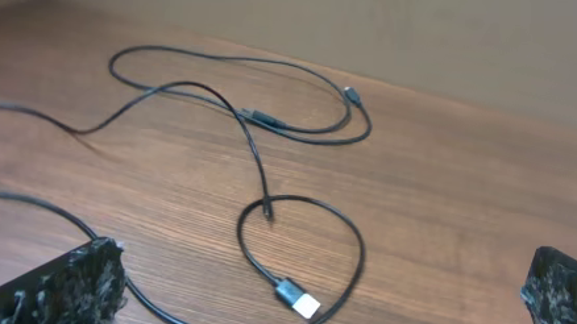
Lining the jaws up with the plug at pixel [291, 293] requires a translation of 1 inch left and 6 inches down.
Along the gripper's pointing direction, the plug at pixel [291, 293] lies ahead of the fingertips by 5 inches.
